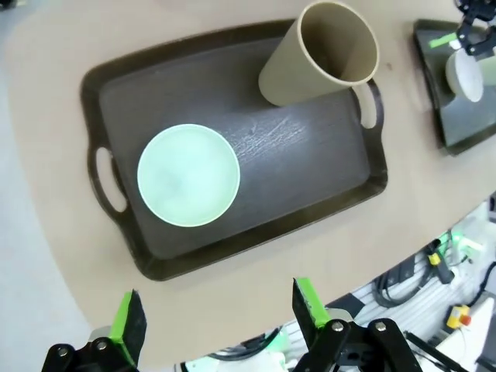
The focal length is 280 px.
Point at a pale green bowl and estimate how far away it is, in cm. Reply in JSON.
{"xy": [188, 167], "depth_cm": 35.6}
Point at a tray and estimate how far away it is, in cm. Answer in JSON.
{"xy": [311, 162], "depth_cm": 39.6}
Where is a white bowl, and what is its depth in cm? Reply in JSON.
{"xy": [463, 75], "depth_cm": 40.6}
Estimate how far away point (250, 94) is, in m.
0.366
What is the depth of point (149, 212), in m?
0.355
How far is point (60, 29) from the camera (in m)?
0.297
